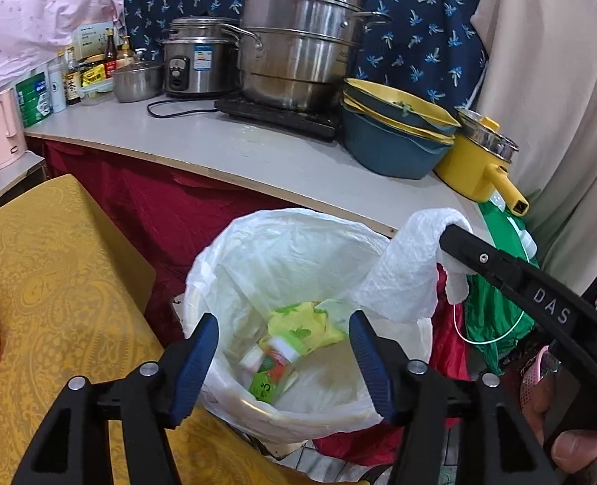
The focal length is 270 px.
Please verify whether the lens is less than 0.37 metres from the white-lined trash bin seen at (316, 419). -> Yes.
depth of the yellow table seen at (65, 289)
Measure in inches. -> Roughly 8.3 inches from the viewpoint.
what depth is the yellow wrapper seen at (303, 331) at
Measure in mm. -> Looks like 369 millimetres.
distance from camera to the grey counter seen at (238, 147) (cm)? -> The camera is 44.1 centimetres from the grey counter seen at (238, 147).
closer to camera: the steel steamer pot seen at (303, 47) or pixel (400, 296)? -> The closer one is pixel (400, 296).
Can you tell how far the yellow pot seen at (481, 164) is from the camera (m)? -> 0.431 metres.
